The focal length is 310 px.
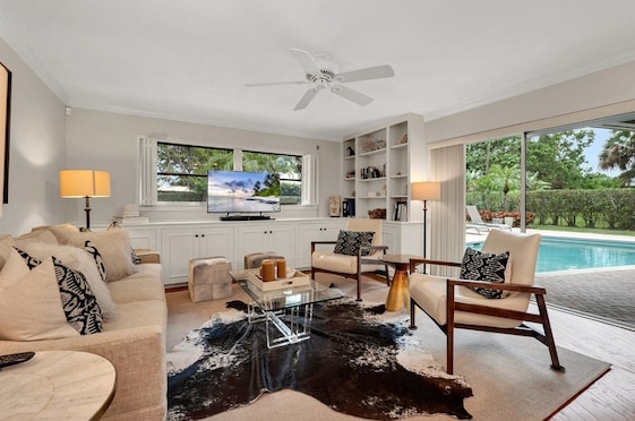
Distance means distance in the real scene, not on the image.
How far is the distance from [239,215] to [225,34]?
2.97 m

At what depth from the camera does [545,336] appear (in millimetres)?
2051

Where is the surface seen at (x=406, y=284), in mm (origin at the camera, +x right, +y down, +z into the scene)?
(922, 755, 3173)

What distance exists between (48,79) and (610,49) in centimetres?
511

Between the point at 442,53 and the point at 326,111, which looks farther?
the point at 326,111

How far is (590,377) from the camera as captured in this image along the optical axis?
1.93 meters

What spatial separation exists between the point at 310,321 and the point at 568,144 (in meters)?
3.32

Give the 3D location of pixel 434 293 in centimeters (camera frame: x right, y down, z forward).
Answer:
(87, 62, 230)

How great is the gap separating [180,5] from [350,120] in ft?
9.89

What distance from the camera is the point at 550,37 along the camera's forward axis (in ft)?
7.45

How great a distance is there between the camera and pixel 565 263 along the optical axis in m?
4.58

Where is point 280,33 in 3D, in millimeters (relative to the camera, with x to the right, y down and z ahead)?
(-268, -1303, 2297)

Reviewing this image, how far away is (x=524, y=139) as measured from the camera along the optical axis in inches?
134

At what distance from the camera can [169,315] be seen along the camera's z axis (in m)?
3.22

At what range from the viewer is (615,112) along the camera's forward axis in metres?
2.59

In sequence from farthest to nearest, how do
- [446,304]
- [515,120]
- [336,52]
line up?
[515,120] > [336,52] > [446,304]

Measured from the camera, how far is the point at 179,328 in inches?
111

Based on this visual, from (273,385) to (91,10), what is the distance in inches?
105

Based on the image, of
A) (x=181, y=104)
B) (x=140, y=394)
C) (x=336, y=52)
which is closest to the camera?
(x=140, y=394)

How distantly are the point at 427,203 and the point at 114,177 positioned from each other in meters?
4.30

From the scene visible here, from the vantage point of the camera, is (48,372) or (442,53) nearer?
(48,372)

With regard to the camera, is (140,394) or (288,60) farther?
(288,60)

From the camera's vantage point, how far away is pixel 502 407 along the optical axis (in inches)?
66.0
